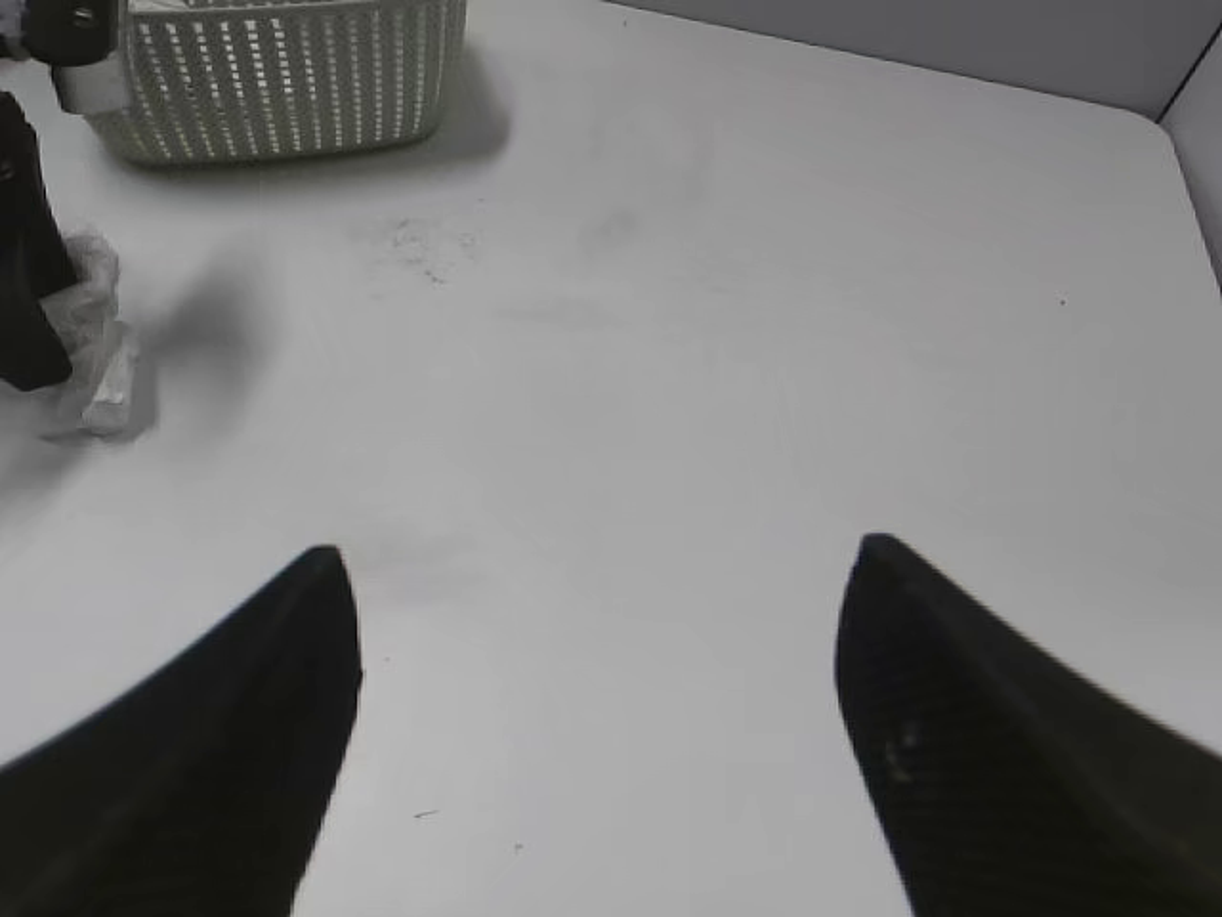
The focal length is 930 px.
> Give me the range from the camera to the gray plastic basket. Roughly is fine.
44cm.
